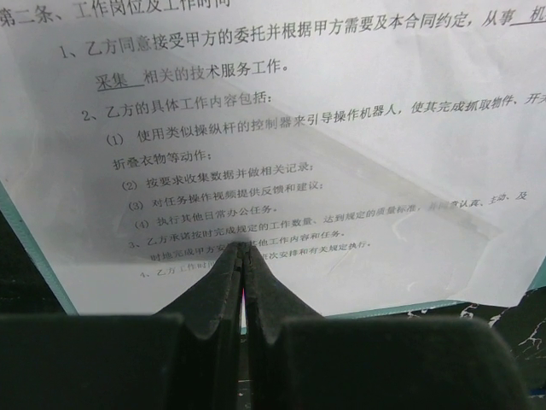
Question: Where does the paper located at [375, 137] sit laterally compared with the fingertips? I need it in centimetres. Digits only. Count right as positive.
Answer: 4.5

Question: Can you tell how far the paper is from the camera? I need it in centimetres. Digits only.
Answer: 12.2

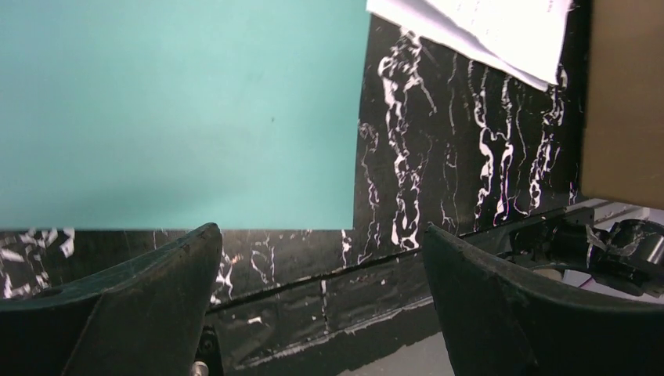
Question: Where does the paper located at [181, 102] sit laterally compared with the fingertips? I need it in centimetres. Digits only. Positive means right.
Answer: -11.4

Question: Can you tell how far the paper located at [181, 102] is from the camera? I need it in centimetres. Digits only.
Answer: 27.0

